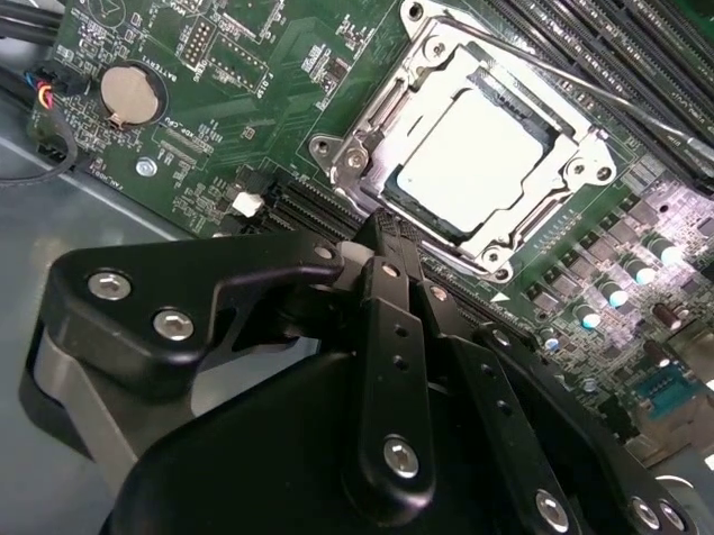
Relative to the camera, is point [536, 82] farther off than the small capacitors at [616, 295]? No
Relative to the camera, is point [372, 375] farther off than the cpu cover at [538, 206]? No
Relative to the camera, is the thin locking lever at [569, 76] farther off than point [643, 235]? No
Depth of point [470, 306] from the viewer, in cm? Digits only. 20.1
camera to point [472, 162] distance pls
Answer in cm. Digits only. 16.2
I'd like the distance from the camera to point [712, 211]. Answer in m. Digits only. 0.179
